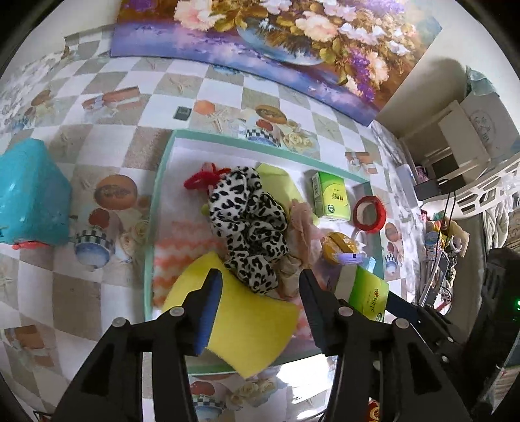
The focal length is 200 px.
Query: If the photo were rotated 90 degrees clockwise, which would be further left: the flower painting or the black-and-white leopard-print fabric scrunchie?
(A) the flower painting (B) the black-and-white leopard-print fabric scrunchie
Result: (B) the black-and-white leopard-print fabric scrunchie
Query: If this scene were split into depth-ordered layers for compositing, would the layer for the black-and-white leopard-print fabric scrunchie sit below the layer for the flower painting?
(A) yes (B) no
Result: (B) no
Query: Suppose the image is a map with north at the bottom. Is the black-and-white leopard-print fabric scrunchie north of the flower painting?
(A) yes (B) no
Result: (A) yes
